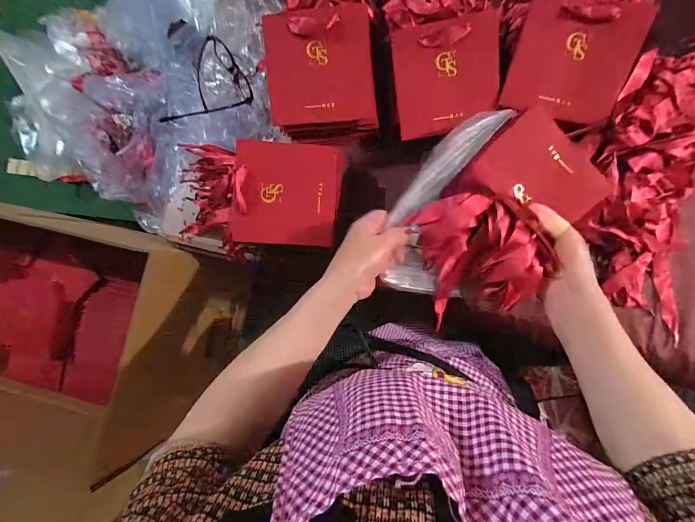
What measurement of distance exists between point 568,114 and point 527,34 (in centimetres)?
11.8

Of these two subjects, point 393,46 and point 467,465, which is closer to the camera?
point 467,465

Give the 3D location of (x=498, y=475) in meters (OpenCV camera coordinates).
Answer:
(0.085, 0.121, 0.184)

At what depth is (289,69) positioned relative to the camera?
438mm

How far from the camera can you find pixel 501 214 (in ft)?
1.169

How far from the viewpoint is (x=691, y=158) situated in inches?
17.79

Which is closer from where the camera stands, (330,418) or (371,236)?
(330,418)

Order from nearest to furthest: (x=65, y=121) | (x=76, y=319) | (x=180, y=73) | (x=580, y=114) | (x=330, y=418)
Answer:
1. (x=330, y=418)
2. (x=580, y=114)
3. (x=180, y=73)
4. (x=65, y=121)
5. (x=76, y=319)

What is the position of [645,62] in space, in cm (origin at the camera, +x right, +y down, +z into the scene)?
(39.0, -25.9, 42.8)

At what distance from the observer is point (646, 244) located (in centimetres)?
46.2

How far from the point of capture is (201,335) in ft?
2.211

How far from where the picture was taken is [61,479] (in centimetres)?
119.1

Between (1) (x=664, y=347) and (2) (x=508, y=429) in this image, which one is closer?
(2) (x=508, y=429)

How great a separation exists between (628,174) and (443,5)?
344mm

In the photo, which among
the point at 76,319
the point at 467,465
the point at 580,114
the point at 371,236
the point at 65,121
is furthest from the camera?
the point at 76,319

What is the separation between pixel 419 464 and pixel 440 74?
468 mm

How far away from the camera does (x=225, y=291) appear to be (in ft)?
2.358

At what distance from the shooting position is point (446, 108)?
0.470 metres

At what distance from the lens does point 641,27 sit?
1.306 feet

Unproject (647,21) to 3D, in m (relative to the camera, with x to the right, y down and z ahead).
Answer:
(0.362, -0.288, 0.395)

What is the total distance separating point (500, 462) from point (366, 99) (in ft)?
1.460

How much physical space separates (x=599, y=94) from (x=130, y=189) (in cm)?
82.8

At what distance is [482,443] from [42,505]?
5.578 feet
